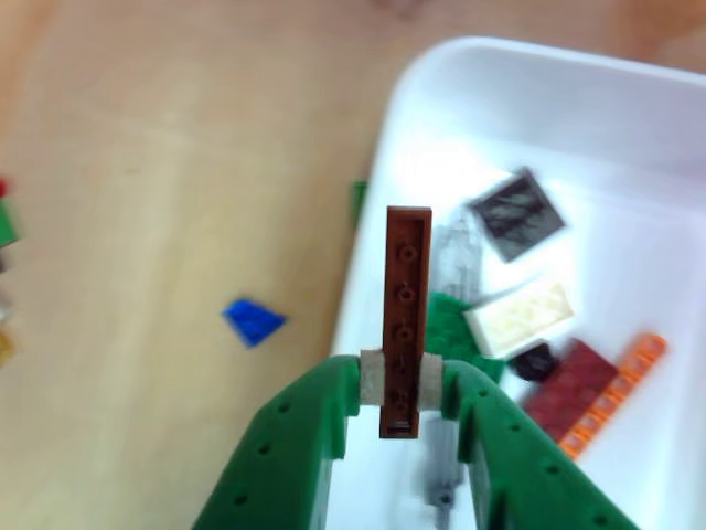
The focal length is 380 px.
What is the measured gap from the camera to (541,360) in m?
0.234

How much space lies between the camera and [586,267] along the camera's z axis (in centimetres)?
24.3

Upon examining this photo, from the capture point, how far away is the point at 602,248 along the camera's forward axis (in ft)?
0.800

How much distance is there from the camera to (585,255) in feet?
0.800

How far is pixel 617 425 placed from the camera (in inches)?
9.49

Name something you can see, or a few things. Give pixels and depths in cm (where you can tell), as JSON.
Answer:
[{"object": "dark red brick", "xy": [568, 379], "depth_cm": 23.3}, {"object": "dark grey tile", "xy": [517, 212], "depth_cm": 24.4}, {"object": "wooden table", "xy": [166, 166]}, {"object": "white bin", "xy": [375, 210]}, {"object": "long brown Lego strip", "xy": [406, 315]}, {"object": "orange strip", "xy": [612, 392], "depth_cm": 23.4}]

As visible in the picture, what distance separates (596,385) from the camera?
0.764 feet
